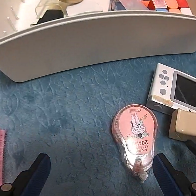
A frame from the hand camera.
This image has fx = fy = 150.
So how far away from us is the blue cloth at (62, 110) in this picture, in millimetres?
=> The camera is 167 millimetres from the blue cloth at (62, 110).
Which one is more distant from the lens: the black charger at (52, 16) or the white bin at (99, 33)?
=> The black charger is the farther one.
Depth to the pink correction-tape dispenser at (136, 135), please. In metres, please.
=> The pink correction-tape dispenser at (136, 135) sits about 0.145 metres away.
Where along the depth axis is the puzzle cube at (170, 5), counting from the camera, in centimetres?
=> 14.1 centimetres or so.
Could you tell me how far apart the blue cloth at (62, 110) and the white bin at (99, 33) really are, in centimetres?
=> I get 9.1 centimetres.
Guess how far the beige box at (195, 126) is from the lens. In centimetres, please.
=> Close to 13.0 centimetres.
